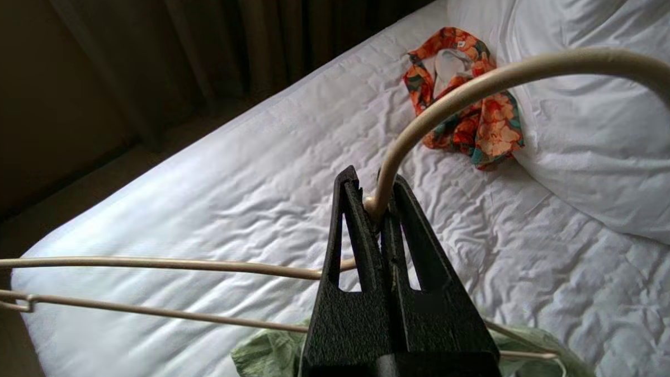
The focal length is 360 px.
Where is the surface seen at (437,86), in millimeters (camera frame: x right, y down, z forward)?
(276, -274, 959)

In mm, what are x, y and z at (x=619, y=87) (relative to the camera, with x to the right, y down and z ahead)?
(565, -201, 690)

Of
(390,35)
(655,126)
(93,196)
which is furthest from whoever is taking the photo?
(93,196)

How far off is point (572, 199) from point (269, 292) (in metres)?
0.713

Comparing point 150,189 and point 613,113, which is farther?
point 150,189

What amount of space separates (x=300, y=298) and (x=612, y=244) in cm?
69.9

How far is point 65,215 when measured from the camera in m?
1.607

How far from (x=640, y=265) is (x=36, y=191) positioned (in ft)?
7.160

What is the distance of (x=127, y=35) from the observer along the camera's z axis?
59.12 inches

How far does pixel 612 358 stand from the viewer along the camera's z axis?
65.3cm

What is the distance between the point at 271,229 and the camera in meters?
0.797

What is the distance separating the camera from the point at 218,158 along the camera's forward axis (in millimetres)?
888

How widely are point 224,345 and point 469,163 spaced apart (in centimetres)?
69.2

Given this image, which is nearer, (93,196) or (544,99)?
(544,99)

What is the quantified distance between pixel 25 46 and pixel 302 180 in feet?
4.057

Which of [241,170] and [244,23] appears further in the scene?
[244,23]

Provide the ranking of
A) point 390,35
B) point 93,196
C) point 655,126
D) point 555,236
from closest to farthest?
point 655,126
point 555,236
point 390,35
point 93,196

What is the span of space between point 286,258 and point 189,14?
1.305m

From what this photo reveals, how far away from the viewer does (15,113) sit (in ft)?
4.616

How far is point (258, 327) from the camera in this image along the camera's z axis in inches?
26.99

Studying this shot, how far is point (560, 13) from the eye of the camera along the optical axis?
2.437ft

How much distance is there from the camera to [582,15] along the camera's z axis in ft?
2.342

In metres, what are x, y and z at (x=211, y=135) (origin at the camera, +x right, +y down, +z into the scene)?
(-0.317, -0.137, 0.929)
